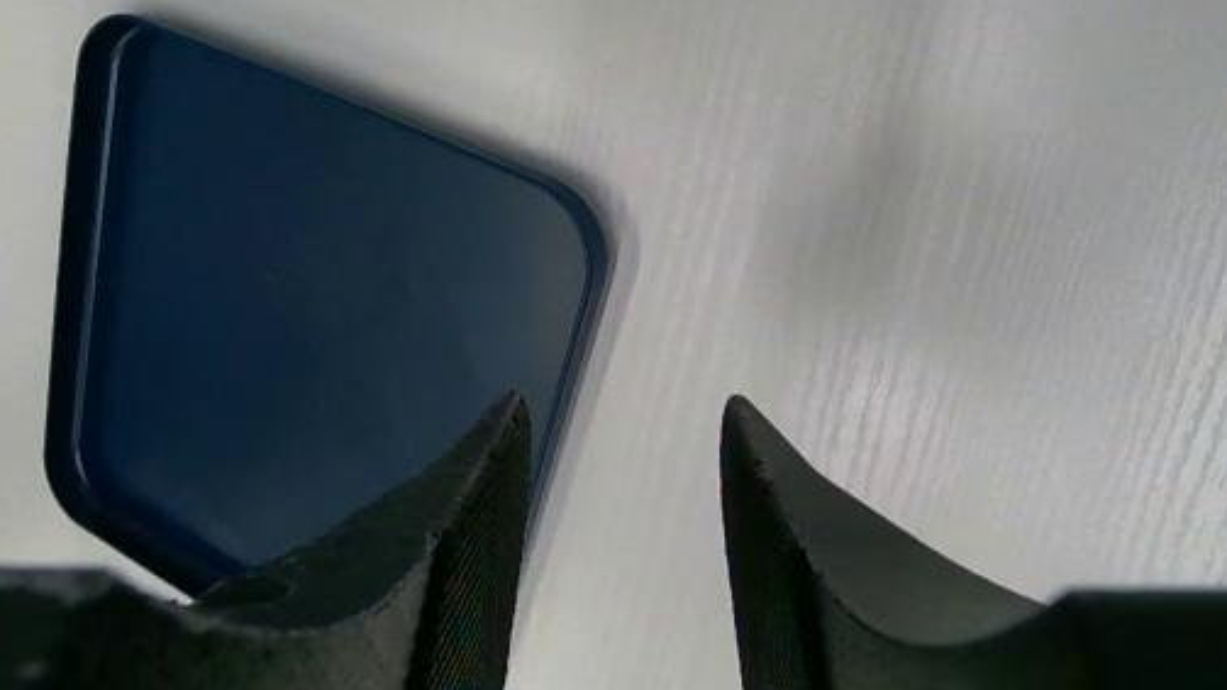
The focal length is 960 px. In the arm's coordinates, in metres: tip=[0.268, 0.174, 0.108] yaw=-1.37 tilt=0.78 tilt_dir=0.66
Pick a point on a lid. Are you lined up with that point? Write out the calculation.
Lid: pixel (303, 284)
Going straight down, the gripper lands at: (781, 311)
Gap right in the picture ≈ -0.148 m
Gap up in the picture ≈ -0.005 m, after correcting for the viewing angle (in raw pixels, the point is above the landing spot)
Picture right, in the arm's axes = (cos(yaw), sin(yaw)) = (cos(-1.37), sin(-1.37)) = (0.199, -0.980)
Picture up, in the arm's axes = (-sin(yaw), cos(yaw)) = (0.980, 0.199)
Move = gap right × picture right + gap up × picture up = -0.148 × (0.199, -0.980) + (-0.005) × (0.980, 0.199) = (-0.034, 0.144) m
Target = tip + move = (0.268, 0.174) + (-0.034, 0.144) = (0.234, 0.318) m
Distance to move = √((-0.034)² + 0.144²) = 0.148 m
Lined up (within 0.02 m)? 0.148 ≥ 0.02, so no
